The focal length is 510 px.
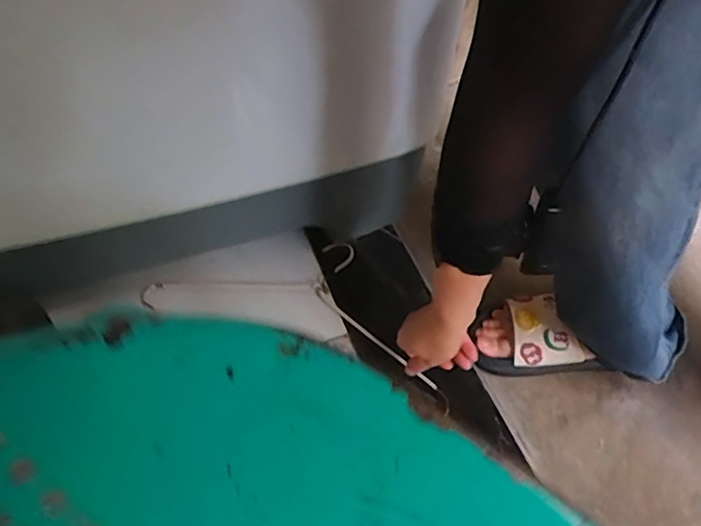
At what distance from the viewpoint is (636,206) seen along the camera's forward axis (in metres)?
0.42

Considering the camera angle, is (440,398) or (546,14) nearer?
(546,14)

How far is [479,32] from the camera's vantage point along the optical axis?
1.050 ft

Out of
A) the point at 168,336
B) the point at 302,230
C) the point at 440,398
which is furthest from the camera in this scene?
the point at 302,230

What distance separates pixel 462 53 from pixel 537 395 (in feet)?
1.42

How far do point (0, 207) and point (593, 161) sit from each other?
50.3cm

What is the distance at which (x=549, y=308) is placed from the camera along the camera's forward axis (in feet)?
2.13

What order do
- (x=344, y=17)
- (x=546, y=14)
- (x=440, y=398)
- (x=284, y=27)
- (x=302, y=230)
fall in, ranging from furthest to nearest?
(x=302, y=230)
(x=440, y=398)
(x=344, y=17)
(x=284, y=27)
(x=546, y=14)

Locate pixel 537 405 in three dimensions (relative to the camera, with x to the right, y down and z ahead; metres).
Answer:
(0.230, 0.174, 0.631)

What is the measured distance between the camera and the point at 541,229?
0.42 m

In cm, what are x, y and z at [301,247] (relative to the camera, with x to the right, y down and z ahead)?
(-6.7, -2.2, 70.6)

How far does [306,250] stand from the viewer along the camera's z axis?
0.71 metres

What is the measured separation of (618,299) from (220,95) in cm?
41.8

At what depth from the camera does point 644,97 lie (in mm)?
374

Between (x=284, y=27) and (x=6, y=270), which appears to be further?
(x=6, y=270)

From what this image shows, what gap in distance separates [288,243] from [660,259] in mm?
433

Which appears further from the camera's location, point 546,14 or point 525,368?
point 525,368

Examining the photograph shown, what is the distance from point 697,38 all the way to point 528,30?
13.1 cm

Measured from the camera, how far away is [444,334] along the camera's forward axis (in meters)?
0.50

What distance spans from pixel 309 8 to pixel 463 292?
0.30 metres

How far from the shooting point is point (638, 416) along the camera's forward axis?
2.053ft

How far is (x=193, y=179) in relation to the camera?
20.58 inches

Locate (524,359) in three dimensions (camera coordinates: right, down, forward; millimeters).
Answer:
(215, 119, 636)
